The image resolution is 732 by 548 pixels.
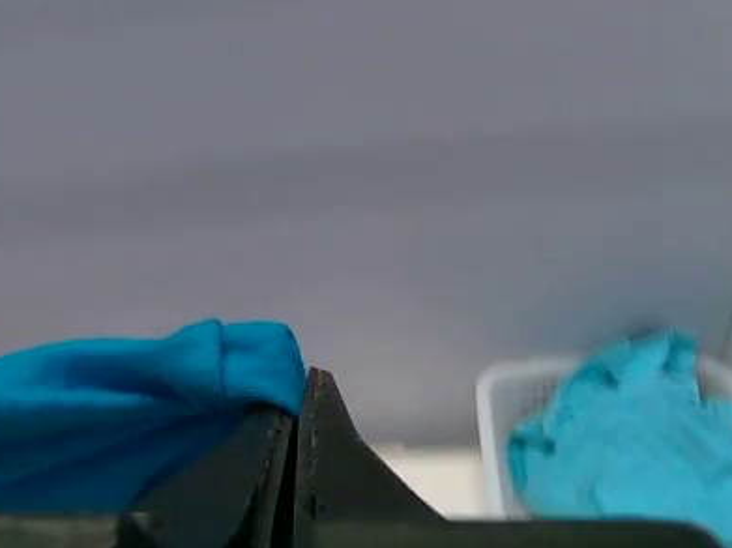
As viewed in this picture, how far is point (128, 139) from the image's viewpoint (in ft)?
2.131

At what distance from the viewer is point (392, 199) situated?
0.683 meters

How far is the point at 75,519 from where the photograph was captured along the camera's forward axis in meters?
0.033

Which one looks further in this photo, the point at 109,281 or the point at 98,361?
the point at 109,281

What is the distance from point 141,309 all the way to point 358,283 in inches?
9.11

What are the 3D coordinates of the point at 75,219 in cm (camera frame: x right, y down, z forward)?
(-28.1, -5.2, 69.8)

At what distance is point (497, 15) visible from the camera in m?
0.586

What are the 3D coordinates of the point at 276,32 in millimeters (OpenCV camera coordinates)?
(-73, -193, 593)

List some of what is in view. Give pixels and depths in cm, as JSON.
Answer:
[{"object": "turquoise shirt", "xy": [652, 446], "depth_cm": 67.1}]

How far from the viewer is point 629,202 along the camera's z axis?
68.3 centimetres

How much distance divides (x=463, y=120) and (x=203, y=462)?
0.576 m

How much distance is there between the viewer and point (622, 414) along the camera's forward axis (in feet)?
2.319

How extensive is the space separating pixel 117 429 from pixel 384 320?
0.641 metres

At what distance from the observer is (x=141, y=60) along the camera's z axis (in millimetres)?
607

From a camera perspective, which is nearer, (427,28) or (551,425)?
(427,28)

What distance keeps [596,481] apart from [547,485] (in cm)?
5.3

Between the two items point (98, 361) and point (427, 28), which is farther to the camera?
point (427, 28)

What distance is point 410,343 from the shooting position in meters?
0.783
